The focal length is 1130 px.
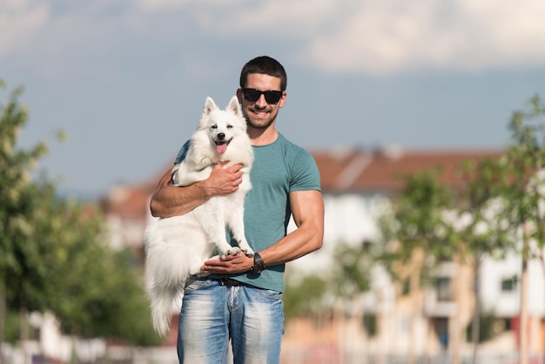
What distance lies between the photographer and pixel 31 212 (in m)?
20.5

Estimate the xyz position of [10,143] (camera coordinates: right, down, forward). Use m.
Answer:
(-4.30, -0.63, 18.56)

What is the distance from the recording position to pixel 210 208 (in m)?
6.79

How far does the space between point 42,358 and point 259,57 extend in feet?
110

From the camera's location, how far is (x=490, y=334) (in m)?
77.7

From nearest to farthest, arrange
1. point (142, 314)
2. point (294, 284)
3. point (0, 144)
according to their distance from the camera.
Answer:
1. point (0, 144)
2. point (142, 314)
3. point (294, 284)

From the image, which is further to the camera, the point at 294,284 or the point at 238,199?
the point at 294,284

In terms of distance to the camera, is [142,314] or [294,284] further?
[294,284]

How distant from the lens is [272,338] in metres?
6.70

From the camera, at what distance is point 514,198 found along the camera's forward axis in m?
17.1

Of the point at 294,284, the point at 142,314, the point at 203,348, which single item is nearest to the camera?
the point at 203,348

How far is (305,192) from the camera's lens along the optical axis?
266 inches

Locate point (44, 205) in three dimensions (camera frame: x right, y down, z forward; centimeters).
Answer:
(-466, 47, 2322)

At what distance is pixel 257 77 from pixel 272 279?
1200 mm

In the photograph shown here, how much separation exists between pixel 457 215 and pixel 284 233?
17739 millimetres

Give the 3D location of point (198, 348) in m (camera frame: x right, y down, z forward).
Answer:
(-0.43, 0.97, 6.62)

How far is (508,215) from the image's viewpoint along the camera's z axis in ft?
58.1

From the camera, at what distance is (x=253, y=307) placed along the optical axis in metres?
6.62

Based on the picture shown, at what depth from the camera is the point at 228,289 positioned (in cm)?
666

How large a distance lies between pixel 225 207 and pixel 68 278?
88.7 feet

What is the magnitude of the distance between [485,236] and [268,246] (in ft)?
39.5

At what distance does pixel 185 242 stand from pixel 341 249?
4978 cm

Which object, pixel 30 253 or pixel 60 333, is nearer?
pixel 30 253
